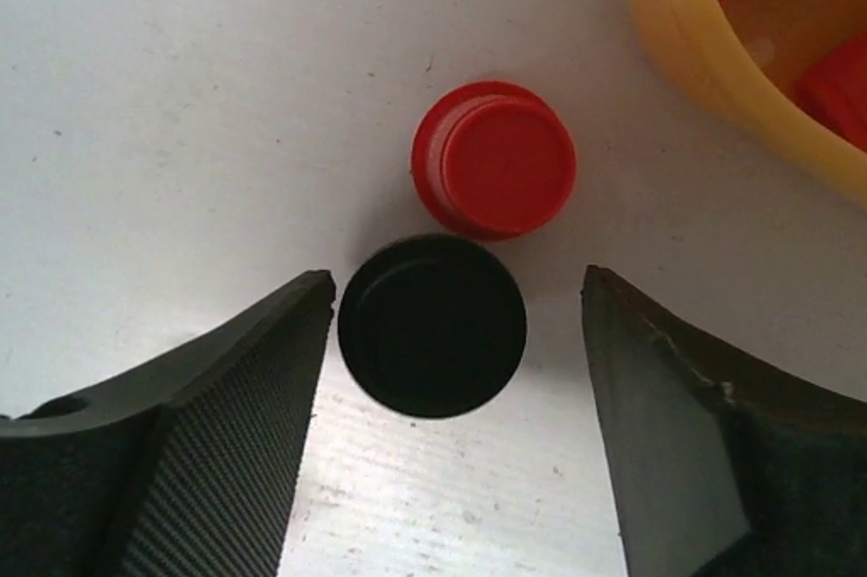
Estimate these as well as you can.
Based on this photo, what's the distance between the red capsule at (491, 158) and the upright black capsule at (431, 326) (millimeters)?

32 mm

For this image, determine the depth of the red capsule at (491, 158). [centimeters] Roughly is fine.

12 cm

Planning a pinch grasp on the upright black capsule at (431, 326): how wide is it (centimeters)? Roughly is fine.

3 cm

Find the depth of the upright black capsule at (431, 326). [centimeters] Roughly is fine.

12 cm

